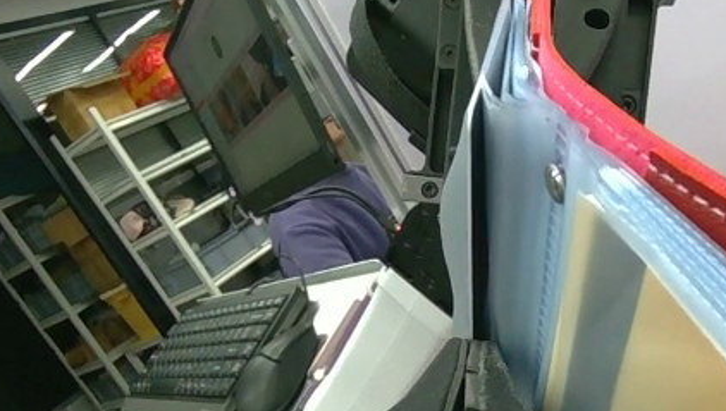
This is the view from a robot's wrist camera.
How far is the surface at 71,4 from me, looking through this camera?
Approx. 180.0 in.
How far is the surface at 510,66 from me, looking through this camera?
Approx. 5.2 in.
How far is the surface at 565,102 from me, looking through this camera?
Approx. 4.3 in.
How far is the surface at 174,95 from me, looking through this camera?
Approx. 176.9 in.
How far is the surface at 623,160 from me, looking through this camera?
Approx. 3.7 in.
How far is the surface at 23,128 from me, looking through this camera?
Approx. 170.7 in.
